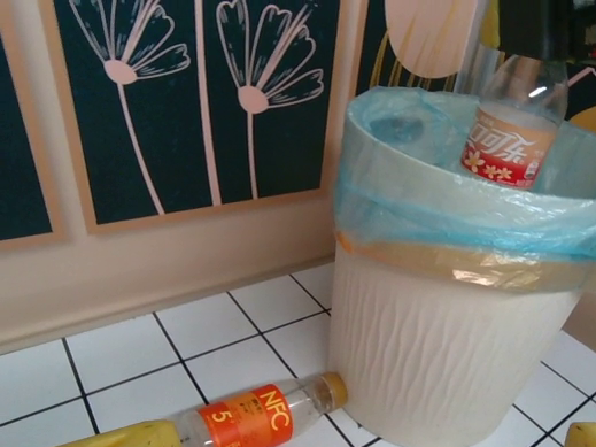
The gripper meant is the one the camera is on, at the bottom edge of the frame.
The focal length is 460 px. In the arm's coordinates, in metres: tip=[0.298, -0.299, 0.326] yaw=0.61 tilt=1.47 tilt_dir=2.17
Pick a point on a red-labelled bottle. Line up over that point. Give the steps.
Red-labelled bottle: pixel (512, 126)
Spot straight below the gripper: below the image
Gap right in the image: about 0.099 m
Gap up in the image: about 0.267 m
Image right, in the arm's axes = (cos(yaw), sin(yaw)) = (cos(0.61), sin(0.61)) = (0.820, 0.573)
Image up, in the arm's axes = (-sin(yaw), cos(yaw)) = (-0.573, 0.820)
Move = gap right * image right + gap up * image up = 0.099 * (0.820, 0.573) + 0.267 * (-0.573, 0.820) = (-0.072, 0.276) m
Goal = tip + move = (0.298, -0.299) + (-0.072, 0.276) = (0.226, -0.023) m
Distance to move = sqrt((-0.072)^2 + 0.276^2) = 0.285 m
Lined up to begin with (within 0.02 m)? 0.285 >= 0.02, so no
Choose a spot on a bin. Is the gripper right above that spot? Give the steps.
Bin: pixel (448, 333)
Spot straight below the gripper: below the image
Gap right in the image: about 0.086 m
Gap up in the image: about 0.219 m
Image right, in the arm's axes = (cos(yaw), sin(yaw)) = (cos(0.61), sin(0.61)) = (0.820, 0.573)
Image up, in the arm's axes = (-sin(yaw), cos(yaw)) = (-0.573, 0.820)
Move = gap right * image right + gap up * image up = 0.086 * (0.820, 0.573) + 0.219 * (-0.573, 0.820) = (-0.055, 0.229) m
Goal = tip + move = (0.298, -0.299) + (-0.055, 0.229) = (0.243, -0.070) m
Distance to move = sqrt((-0.055)^2 + 0.229^2) = 0.236 m
Lined up (within 0.02 m)? 0.236 >= 0.02, so no
